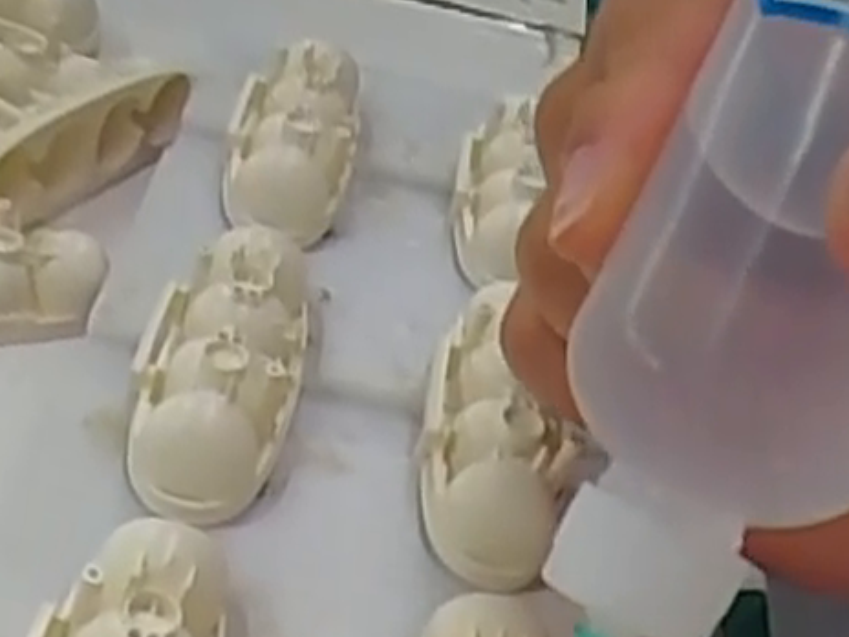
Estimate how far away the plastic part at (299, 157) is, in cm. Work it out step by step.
Opposite edges: (317, 41), (270, 227)
Real size: about 3.8 cm
Size in pixels = sqrt((317 - 270)^2 + (227 - 41)^2) = 192 px
Focal length: about 1400 px
Distance from the camera = focal length * real size / size in pixels = 1400 * 3.8 / 192 = 27.7 cm
